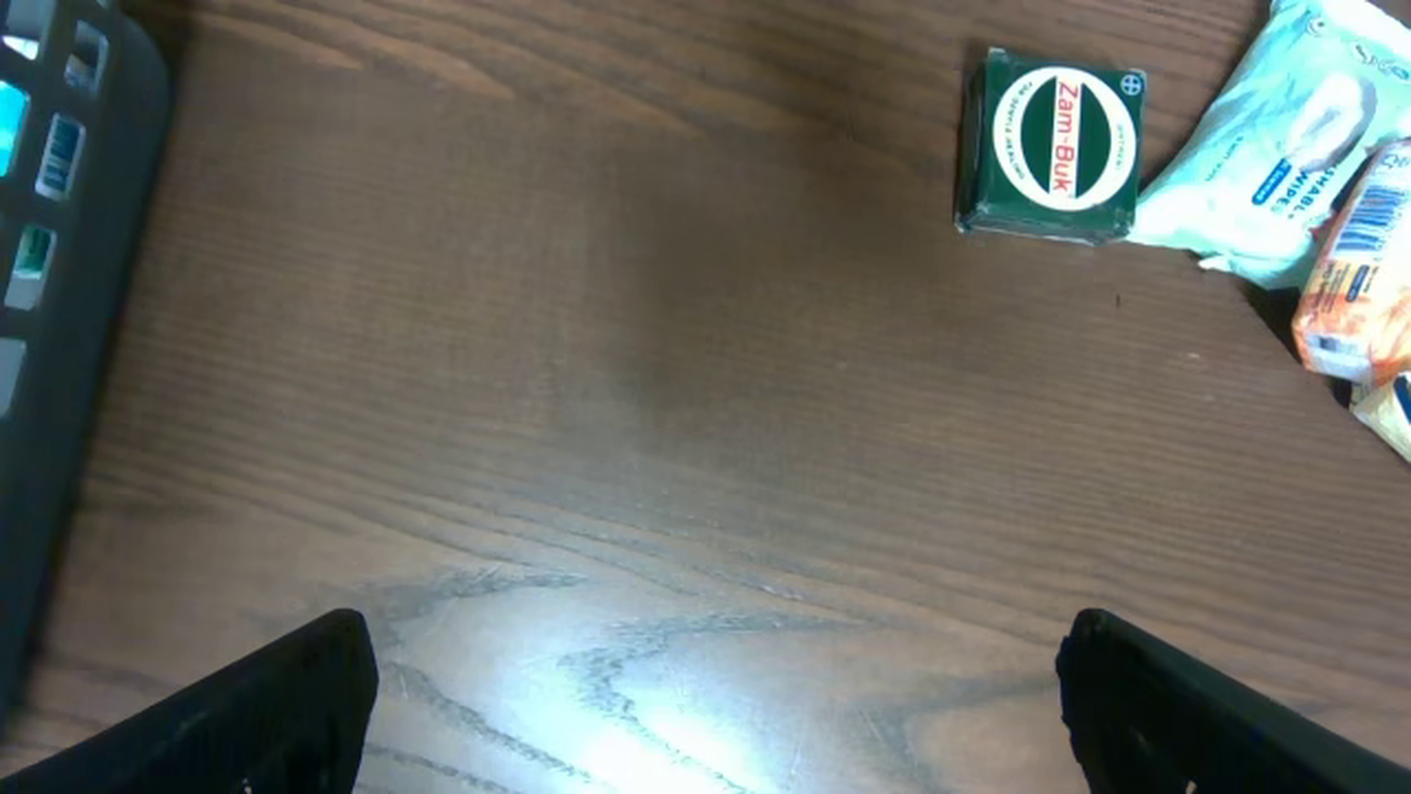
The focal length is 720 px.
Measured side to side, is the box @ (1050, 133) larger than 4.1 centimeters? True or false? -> true
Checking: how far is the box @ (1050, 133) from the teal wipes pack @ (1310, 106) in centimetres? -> 9.8 centimeters
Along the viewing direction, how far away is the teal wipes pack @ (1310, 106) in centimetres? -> 26.3 centimeters
